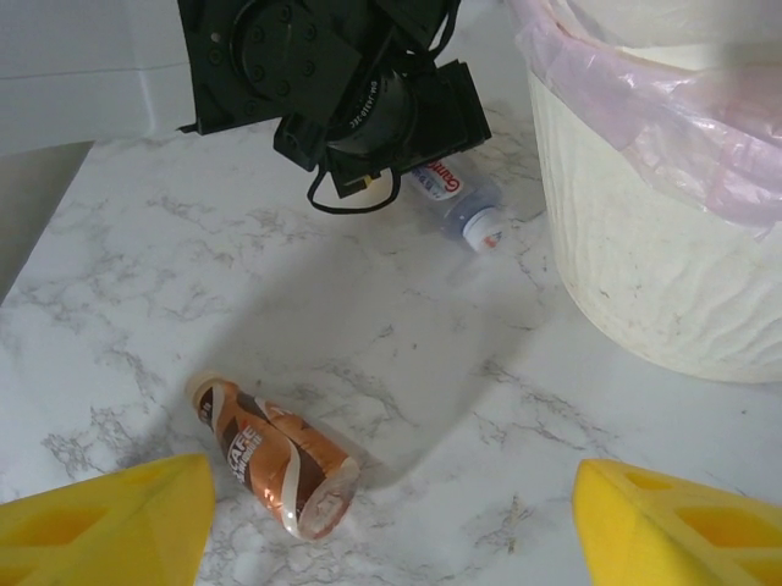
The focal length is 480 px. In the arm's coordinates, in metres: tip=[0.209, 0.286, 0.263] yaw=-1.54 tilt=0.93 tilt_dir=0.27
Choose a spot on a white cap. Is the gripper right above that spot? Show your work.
White cap: at (484, 228)
Where the gripper would land: (514, 519)
Gap right in the picture ≈ 0.003 m
Gap up in the picture ≈ 0.199 m
Picture right, in the arm's axes = (cos(yaw), sin(yaw)) = (cos(-1.54), sin(-1.54)) = (0.031, -1.000)
Picture up, in the arm's axes = (-sin(yaw), cos(yaw)) = (1.000, 0.031)
Move = gap right · picture right + gap up · picture up = 0.003 · (0.031, -1.000) + 0.199 · (1.000, 0.031) = (0.199, 0.003) m
Goal = tip + move = (0.209, 0.286) + (0.199, 0.003) = (0.408, 0.289) m
Length of the move = √(0.199² + 0.003²) = 0.199 m
Lined up (within 0.02 m)? 0.199 ≥ 0.02, so no
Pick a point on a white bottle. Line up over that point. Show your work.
White bottle: at (462, 198)
Where the gripper would land: (514, 519)
Gap right in the picture ≈ -0.010 m
Gap up in the picture ≈ 0.218 m
Picture right, in the arm's axes = (cos(yaw), sin(yaw)) = (cos(-1.54), sin(-1.54)) = (0.031, -1.000)
Picture up, in the arm's axes = (-sin(yaw), cos(yaw)) = (1.000, 0.031)
Move = gap right · picture right + gap up · picture up = -0.010 · (0.031, -1.000) + 0.218 · (1.000, 0.031) = (0.218, 0.017) m
Goal = tip + move = (0.209, 0.286) + (0.218, 0.017) = (0.427, 0.303) m
Length of the move = √(0.218² + 0.017²) = 0.219 m
Lined up already (within 0.02 m)? 0.219 ≥ 0.02, so no
